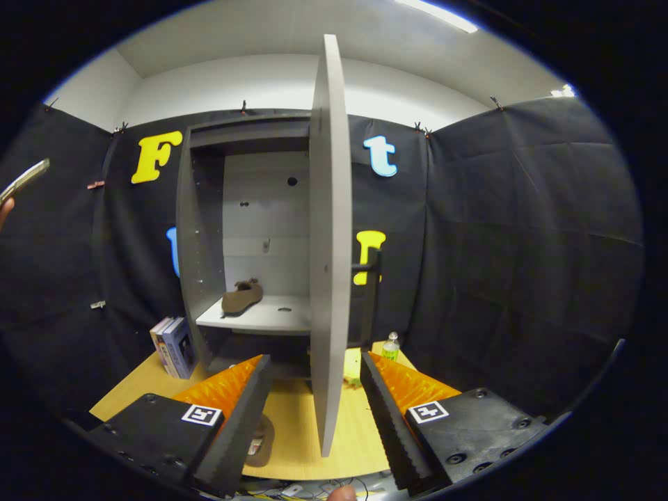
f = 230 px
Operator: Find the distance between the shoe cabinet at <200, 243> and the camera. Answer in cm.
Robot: about 58.4cm
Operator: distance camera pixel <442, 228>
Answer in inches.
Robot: about 41.3in
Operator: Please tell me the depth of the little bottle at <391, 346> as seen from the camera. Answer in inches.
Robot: about 28.2in
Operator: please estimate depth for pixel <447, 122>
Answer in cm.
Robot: about 106.9cm
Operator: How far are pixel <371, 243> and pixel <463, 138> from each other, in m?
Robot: about 0.774m
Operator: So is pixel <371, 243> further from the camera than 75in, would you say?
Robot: no
